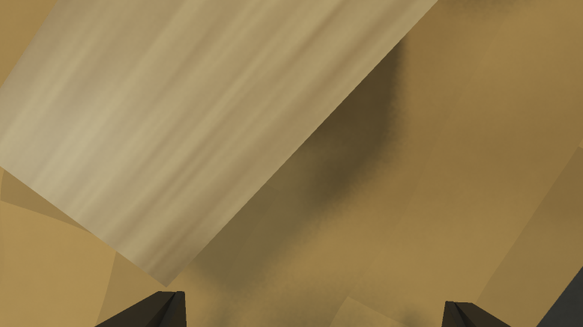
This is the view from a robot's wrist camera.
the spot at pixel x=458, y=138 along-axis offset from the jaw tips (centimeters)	6
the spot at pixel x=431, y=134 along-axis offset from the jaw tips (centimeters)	6
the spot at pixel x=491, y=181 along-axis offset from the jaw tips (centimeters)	5
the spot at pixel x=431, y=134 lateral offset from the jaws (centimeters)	right 4
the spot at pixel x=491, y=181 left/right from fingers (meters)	right 0.07
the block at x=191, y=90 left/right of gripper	left
